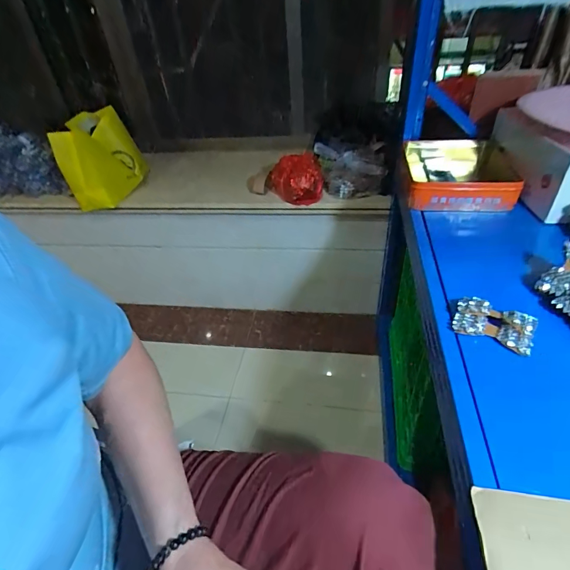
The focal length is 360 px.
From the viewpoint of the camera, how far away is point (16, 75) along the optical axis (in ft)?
4.654

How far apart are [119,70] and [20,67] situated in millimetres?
361

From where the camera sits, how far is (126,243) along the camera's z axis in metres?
1.406

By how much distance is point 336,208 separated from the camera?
113.6 cm

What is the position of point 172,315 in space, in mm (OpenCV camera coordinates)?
(-461, 123, 1455)

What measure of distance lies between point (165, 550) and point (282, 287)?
128.6cm

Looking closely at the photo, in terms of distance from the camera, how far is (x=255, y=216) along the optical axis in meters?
1.211

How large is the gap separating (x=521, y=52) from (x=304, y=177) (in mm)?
843

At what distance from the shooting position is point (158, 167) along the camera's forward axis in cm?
148.1

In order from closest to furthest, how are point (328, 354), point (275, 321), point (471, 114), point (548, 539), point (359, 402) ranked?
point (548, 539) → point (471, 114) → point (359, 402) → point (328, 354) → point (275, 321)

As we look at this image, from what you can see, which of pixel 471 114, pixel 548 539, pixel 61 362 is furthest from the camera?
pixel 471 114

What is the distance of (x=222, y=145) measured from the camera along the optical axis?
1.563 m

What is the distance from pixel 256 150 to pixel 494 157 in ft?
3.161

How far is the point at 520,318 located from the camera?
0.434 metres

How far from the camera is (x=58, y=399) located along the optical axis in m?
0.212

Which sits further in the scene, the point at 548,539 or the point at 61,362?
the point at 548,539

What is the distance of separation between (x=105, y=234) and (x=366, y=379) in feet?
3.671

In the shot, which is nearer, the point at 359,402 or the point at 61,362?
the point at 61,362

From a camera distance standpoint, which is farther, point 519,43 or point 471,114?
point 519,43

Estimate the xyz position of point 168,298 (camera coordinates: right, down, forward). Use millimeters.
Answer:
(-532, 60, 1620)

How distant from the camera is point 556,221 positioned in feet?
2.107

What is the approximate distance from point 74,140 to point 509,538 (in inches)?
56.61

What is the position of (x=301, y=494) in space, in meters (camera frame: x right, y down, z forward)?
(0.014, 0.186, 0.317)
